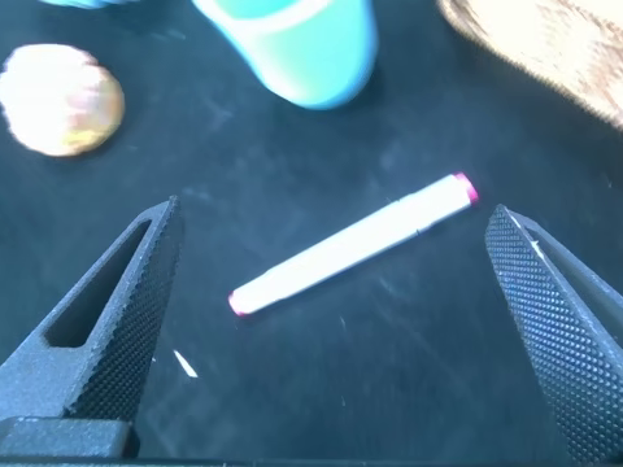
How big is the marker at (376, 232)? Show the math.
True span ~ 15.5 cm
Edge pixels: (231, 305), (471, 185)
Span in pixels = sqrt((471 - 231)**2 + (305 - 185)**2) = 268 px
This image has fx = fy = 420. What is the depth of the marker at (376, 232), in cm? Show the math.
Depth = focal length * true span / span in pixels = 420 * 15.5 / 268 = 24.3 cm
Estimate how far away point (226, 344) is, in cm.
26.6
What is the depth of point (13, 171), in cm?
34.9
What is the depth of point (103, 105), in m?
0.31
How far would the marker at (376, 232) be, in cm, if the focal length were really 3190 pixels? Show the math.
Depth = focal length * true span / span in pixels = 3190 * 15.5 / 268 = 184.5 cm
